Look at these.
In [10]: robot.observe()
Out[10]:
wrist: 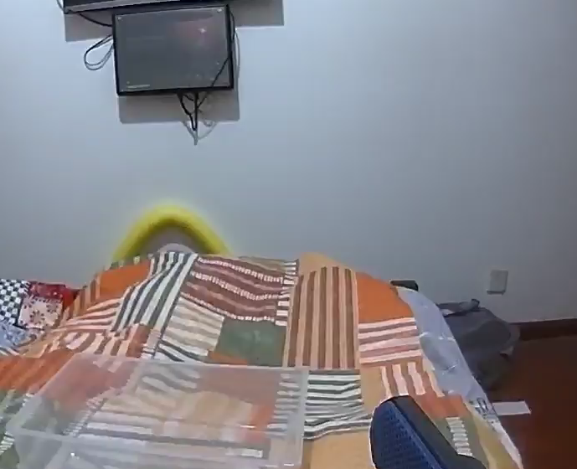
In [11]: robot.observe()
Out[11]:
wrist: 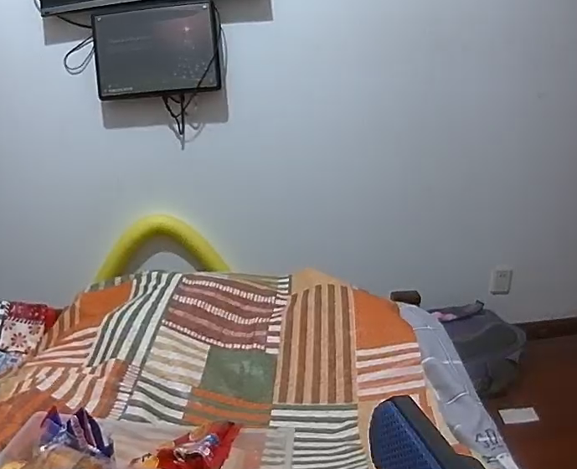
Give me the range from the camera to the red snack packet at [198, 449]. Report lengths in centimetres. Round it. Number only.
37
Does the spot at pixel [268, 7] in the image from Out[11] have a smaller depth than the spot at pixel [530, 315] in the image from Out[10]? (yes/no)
Yes.
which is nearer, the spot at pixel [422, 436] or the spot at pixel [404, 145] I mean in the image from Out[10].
spot at pixel [422, 436]
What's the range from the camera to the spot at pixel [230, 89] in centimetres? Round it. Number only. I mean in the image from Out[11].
163
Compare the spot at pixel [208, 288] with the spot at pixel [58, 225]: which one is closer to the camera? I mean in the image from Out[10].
spot at pixel [208, 288]
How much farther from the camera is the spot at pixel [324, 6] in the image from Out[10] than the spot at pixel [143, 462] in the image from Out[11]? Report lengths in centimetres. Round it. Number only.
129
